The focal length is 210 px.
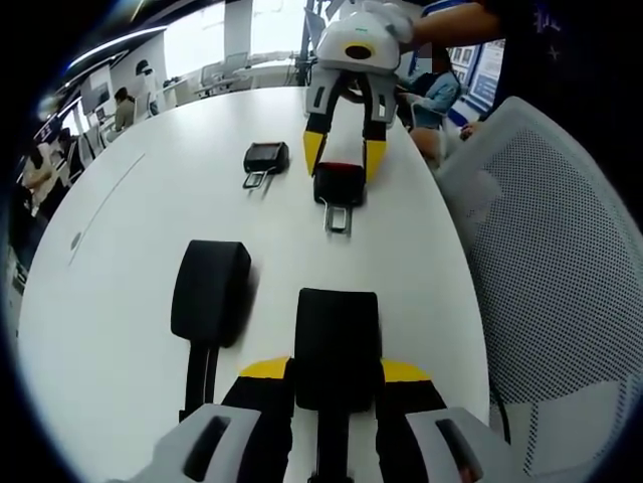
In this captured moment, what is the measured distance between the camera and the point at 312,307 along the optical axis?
0.113 m

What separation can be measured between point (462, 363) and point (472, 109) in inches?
86.31

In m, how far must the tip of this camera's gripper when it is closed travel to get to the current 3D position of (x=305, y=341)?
0.025

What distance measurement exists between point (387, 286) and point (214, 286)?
0.124 meters

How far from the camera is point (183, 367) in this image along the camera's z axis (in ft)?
0.361

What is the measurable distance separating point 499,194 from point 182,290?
32.2 centimetres

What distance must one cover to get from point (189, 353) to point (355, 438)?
4.86 inches

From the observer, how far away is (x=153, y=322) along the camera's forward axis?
123 mm

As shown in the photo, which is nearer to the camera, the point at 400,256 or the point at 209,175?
the point at 400,256

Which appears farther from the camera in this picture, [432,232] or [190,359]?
[432,232]

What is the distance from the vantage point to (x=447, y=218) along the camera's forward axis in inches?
8.22

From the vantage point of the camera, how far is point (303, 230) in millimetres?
182

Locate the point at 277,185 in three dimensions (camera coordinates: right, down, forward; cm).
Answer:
(-5.7, -7.7, 21.3)

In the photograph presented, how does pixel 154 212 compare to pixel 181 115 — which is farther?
pixel 181 115

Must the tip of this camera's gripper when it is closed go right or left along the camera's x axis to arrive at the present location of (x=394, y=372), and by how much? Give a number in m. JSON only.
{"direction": "right", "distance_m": 0.026}

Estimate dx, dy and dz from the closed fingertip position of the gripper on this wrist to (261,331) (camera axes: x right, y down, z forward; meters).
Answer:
(-0.051, -0.008, 0.018)

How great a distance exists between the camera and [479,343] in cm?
13.6

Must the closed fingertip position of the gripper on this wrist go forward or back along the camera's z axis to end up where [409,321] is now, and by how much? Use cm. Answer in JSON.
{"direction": "forward", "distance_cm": 3.0}

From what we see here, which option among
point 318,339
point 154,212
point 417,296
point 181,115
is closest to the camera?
point 318,339

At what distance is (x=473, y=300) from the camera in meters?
0.157

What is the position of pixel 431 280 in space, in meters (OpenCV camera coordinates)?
(0.085, 0.019, 0.165)

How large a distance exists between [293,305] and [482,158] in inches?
11.22

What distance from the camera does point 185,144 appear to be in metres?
0.275

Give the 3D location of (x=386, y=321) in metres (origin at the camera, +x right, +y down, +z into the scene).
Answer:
(0.040, 0.046, 0.144)

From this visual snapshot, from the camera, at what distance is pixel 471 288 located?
164mm

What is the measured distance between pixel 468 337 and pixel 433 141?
1100 mm

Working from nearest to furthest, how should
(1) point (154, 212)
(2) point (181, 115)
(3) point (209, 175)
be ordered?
(1) point (154, 212) < (3) point (209, 175) < (2) point (181, 115)
